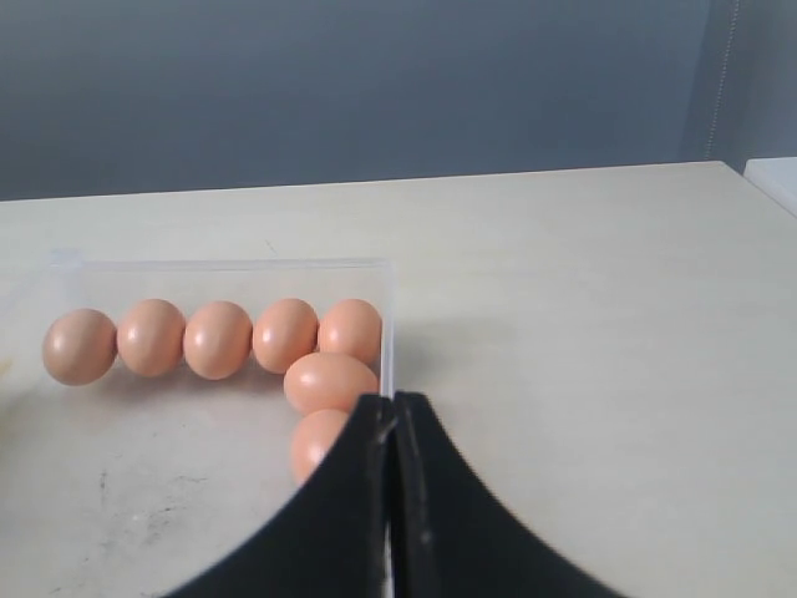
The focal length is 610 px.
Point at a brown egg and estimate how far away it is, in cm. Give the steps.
Location: (79, 349)
Endpoints: (79, 309), (79, 384)
Apparent span = 384 - 309 = 75 px
Real span ≈ 4.3 cm
Depth = focal length * real span / apparent span = 610 * 4.3 / 75 = 35.0 cm
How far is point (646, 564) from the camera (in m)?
0.267
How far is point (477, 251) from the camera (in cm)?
49.9
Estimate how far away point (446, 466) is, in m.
0.088
